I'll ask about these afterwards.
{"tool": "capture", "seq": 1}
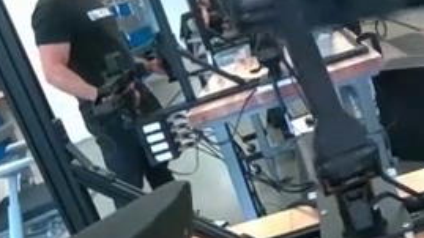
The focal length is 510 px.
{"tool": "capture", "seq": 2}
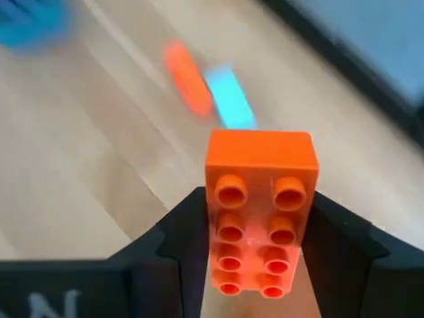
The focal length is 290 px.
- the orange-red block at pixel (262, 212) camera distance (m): 0.09
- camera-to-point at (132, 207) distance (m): 0.30
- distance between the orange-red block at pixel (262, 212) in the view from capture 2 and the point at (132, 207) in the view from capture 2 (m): 0.24
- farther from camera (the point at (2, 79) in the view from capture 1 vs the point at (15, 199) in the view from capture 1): point at (15, 199) in the view from capture 1
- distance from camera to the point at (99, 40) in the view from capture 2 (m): 0.34
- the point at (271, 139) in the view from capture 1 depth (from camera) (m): 2.42
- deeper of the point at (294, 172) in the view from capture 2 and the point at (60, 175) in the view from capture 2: point at (60, 175) in the view from capture 2
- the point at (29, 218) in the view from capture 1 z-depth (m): 2.59
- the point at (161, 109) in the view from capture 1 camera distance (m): 2.10
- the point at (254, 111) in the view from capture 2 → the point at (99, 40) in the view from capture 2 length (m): 0.20
